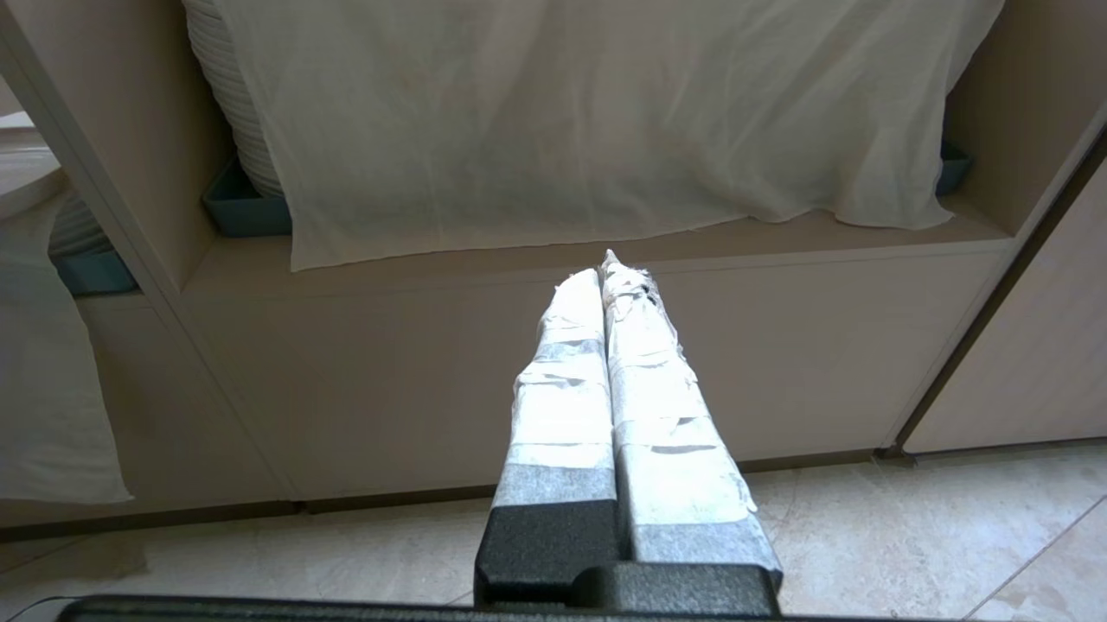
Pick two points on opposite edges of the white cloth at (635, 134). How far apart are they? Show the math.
Actual span ≈ 62.0 cm
Edges: (265, 134), (940, 134)
Span in pixels = 940 - 265 = 675 px
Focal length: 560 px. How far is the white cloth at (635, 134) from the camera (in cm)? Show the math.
Distance = focal length * actual span / span in pixels = 560 * 62.0 / 675 = 51.4 cm
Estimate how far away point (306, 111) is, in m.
0.478
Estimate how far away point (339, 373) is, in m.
0.575
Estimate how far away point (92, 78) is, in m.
0.409
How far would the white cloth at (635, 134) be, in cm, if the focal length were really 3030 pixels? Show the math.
Distance = focal length * actual span / span in pixels = 3030 * 62.0 / 675 = 278.3 cm
